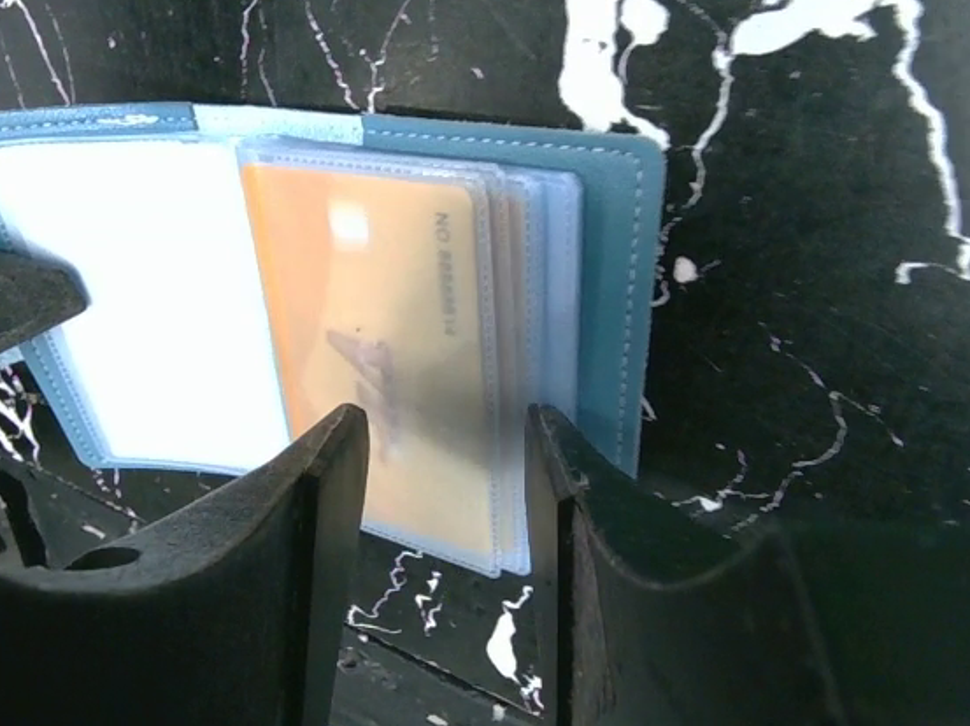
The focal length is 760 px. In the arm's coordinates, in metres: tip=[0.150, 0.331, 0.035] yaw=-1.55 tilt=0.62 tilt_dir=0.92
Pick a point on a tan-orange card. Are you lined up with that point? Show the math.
Tan-orange card: at (367, 237)
Where the gripper would land, going straight down: (458, 403)
Gap right in the image ≈ -0.016 m
Gap up in the image ≈ 0.033 m
Image right, in the arm's axes = (cos(yaw), sin(yaw)) = (cos(-1.55), sin(-1.55)) = (0.021, -1.000)
Image up, in the arm's axes = (-sin(yaw), cos(yaw)) = (1.000, 0.021)
Move = gap right × image right + gap up × image up = -0.016 × (0.021, -1.000) + 0.033 × (1.000, 0.021) = (0.033, 0.017) m
New position = tip + move = (0.150, 0.331) + (0.033, 0.017) = (0.183, 0.348) m
Length of the move = √(0.033² + 0.017²) = 0.037 m
Lined up (within 0.02 m)? 0.037 ≥ 0.02, so no
